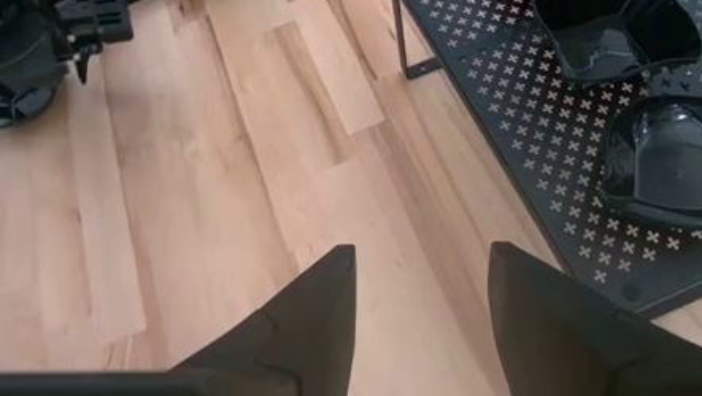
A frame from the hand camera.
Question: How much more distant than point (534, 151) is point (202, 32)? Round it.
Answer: Around 28 centimeters.

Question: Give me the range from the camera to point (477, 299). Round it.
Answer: Around 42 centimeters.

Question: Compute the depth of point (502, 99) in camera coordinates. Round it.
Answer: Around 35 centimeters.

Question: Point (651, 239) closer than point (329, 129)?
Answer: Yes.

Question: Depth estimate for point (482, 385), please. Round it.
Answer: Around 40 centimeters.

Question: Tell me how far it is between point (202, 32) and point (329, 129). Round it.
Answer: Around 22 centimeters.

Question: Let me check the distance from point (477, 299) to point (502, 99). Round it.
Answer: Around 17 centimeters.

